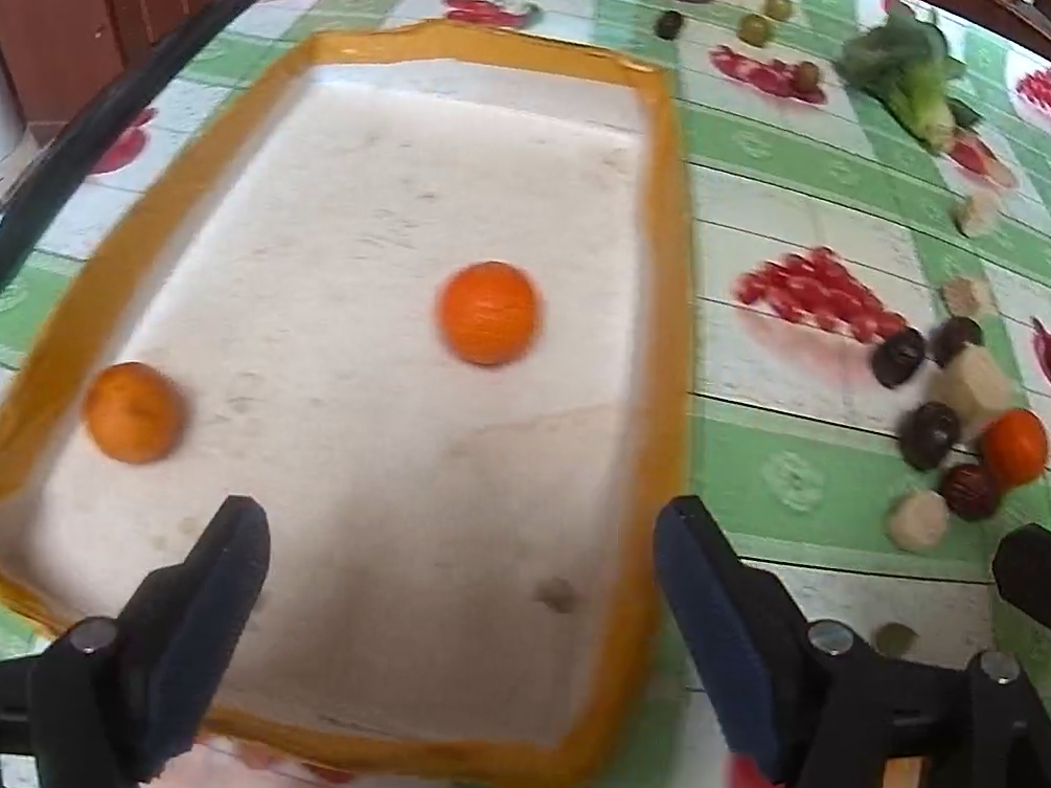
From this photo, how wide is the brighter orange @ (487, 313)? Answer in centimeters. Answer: Approx. 3.7 cm.
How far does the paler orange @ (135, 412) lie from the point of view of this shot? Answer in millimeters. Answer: Approx. 175 mm.
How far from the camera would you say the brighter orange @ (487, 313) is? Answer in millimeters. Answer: Approx. 206 mm.
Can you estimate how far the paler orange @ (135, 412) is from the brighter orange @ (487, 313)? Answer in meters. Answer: Approx. 0.115 m.
